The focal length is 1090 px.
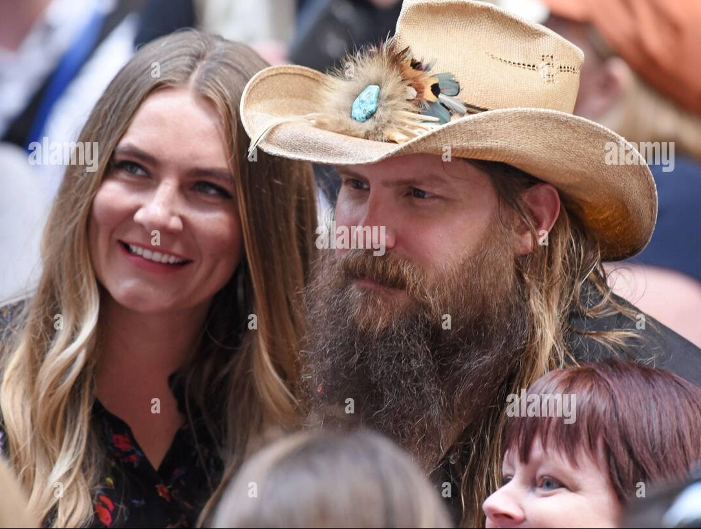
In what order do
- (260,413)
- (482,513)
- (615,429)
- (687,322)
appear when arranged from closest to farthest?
(615,429) → (482,513) → (260,413) → (687,322)

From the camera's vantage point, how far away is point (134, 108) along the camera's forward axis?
304 centimetres

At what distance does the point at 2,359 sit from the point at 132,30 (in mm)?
2481

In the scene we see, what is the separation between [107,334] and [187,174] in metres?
0.55

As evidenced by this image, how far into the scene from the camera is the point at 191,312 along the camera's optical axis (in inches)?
128

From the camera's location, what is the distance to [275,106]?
3.10m

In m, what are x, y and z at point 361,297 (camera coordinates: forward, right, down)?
(2.79, 0.03, 0.08)

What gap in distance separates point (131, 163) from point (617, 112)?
2.24 metres

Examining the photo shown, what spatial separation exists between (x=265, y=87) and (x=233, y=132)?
0.52 ft

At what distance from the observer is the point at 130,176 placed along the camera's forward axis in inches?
119

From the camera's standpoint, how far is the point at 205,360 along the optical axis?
10.7 ft

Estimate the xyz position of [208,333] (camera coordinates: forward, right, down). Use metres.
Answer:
(3.26, -0.42, 0.21)

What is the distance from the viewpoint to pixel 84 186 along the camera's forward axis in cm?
305

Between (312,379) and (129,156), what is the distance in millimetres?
791

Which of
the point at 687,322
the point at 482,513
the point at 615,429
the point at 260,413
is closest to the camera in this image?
the point at 615,429

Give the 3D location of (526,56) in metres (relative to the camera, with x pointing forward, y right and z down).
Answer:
(2.79, 0.45, -0.53)

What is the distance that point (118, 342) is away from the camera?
3.18 metres

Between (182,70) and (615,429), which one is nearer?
(615,429)

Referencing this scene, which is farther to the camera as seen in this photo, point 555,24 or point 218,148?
point 555,24

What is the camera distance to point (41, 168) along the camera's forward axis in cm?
520

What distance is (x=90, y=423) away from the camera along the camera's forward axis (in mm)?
3037

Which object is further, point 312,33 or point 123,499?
point 312,33

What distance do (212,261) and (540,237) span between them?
3.02 feet
